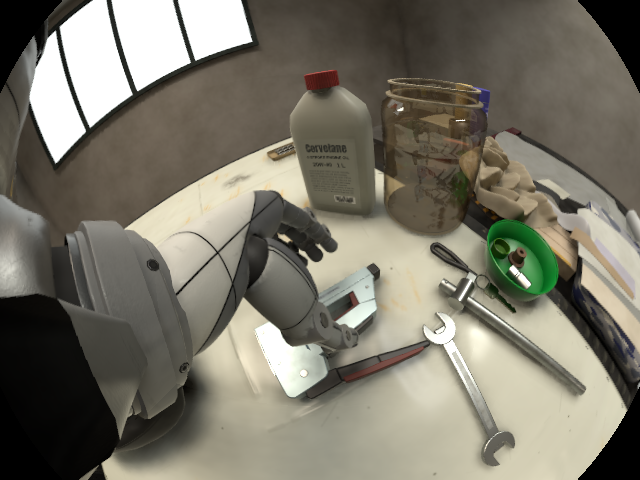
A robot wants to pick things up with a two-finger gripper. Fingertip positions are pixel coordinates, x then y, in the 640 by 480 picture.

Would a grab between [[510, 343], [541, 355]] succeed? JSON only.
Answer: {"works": false, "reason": "too_narrow"}

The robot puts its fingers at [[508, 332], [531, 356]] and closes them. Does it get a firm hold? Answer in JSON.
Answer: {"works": false, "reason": "too_narrow"}

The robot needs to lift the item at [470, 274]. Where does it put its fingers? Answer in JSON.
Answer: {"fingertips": [[517, 358], [527, 335]]}

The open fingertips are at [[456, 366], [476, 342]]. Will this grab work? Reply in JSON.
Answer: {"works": false, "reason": "slips"}

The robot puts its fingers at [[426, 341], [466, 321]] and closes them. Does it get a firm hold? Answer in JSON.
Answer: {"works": false, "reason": "off_balance"}

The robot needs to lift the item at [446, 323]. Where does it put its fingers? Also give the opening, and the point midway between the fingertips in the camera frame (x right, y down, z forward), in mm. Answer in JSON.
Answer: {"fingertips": [[457, 401], [483, 381]], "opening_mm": 37, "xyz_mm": [153, 153, 136]}

